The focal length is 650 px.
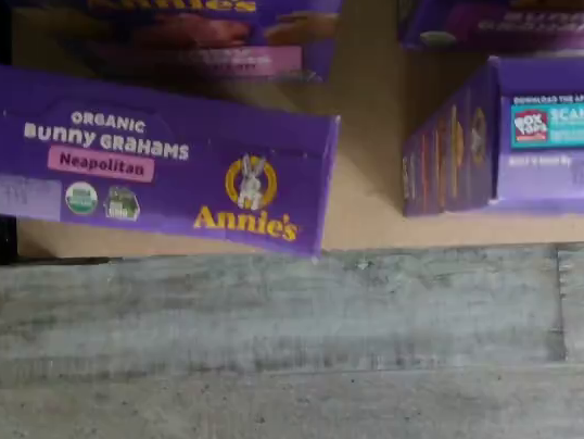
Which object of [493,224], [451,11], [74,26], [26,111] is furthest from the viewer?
[493,224]

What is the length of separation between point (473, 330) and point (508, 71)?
11.67 inches

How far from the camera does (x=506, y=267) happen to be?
0.46 meters

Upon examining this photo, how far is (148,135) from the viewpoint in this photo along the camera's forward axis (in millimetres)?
198

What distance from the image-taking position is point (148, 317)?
0.47 m

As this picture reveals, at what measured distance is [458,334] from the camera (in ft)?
1.52

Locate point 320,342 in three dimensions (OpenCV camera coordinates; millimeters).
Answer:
(20, 88, 465)

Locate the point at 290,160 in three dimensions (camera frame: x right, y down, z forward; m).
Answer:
(0.000, -0.018, 0.198)

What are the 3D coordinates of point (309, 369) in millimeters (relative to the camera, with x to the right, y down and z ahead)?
(13, 107, 465)

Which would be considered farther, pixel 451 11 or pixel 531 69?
pixel 451 11

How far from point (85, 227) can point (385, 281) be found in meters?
0.21

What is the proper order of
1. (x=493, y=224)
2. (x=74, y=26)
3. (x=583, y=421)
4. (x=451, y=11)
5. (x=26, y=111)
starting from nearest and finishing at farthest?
(x=26, y=111) → (x=74, y=26) → (x=451, y=11) → (x=493, y=224) → (x=583, y=421)

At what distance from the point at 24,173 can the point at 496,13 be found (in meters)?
0.24

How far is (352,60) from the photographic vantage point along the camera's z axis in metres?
0.40

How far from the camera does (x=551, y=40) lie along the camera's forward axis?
366 mm

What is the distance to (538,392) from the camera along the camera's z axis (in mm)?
458

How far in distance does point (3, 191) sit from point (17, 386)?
1.051ft

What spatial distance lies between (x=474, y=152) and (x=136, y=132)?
4.42 inches

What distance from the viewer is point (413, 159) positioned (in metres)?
0.35

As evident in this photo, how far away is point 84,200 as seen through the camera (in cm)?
19.9

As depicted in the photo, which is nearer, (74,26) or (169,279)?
(74,26)

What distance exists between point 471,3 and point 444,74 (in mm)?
77

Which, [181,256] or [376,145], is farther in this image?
[181,256]
